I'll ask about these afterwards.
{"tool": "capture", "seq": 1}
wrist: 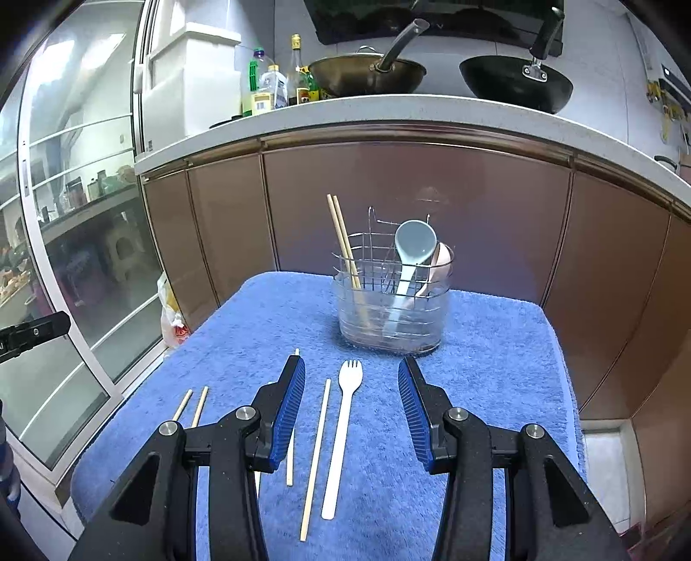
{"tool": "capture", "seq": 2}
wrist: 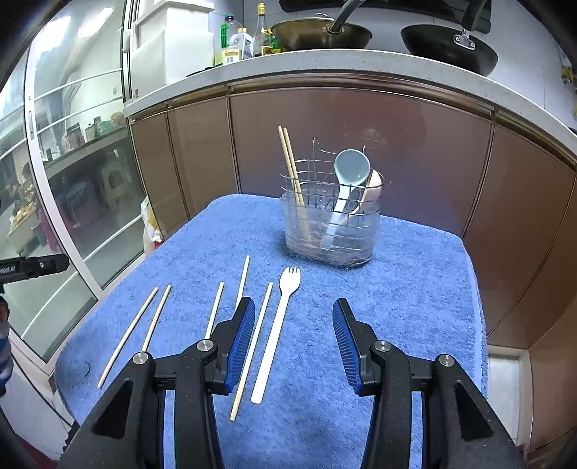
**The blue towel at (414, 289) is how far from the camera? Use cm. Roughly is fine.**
28 cm

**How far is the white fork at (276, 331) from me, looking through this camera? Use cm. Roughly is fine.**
24 cm

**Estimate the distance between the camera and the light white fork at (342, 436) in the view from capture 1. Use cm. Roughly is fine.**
24 cm

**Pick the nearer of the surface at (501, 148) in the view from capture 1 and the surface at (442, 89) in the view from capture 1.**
the surface at (501, 148) in the view from capture 1

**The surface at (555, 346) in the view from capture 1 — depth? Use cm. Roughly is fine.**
31 cm

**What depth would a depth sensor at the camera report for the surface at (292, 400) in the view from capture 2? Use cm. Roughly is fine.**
18 cm

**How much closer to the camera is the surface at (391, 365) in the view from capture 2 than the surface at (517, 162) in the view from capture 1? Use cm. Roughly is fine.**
25 cm

